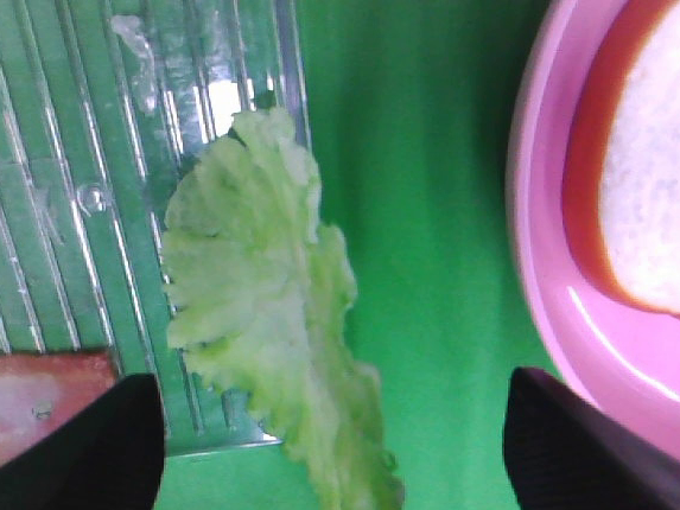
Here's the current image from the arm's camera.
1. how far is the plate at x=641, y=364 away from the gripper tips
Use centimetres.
11.9 cm
